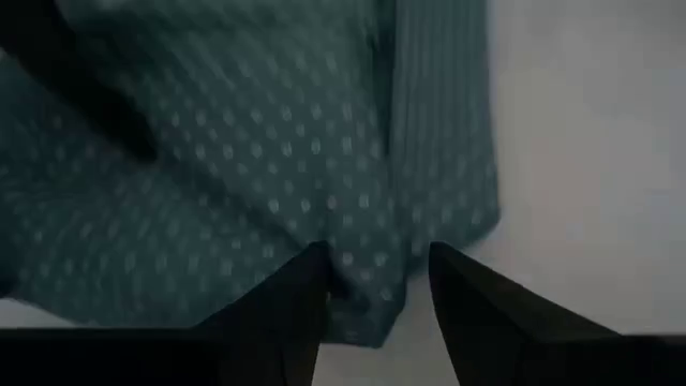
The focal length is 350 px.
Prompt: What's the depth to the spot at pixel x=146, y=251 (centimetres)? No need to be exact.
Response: 12 centimetres

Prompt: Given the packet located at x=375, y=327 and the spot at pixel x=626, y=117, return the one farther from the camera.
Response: The spot at pixel x=626, y=117

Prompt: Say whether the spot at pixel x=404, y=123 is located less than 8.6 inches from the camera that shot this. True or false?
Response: True

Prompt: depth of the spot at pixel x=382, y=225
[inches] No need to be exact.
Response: 4 inches

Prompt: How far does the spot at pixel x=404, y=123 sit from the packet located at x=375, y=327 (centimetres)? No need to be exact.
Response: 7 centimetres

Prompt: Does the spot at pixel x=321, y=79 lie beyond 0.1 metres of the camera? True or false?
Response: True

